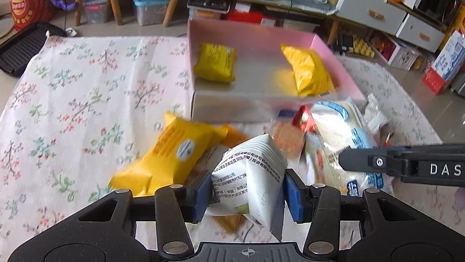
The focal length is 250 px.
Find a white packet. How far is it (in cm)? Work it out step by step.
Pixel: (248, 178)
Edge pixels: (211, 178), (282, 188)
Apparent span = √((282 - 211)² + (188 - 178)²) = 72 px
True span ≈ 3.7 cm
Distance from the camera = focal length · true span / apparent span = 250 · 3.7 / 72 = 12.8 cm
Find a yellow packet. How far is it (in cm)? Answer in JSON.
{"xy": [312, 79], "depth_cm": 36.1}
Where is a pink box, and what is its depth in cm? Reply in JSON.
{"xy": [257, 65], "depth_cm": 41.1}
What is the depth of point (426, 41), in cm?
128.5
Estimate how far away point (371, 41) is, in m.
1.554
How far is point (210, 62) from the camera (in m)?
0.345
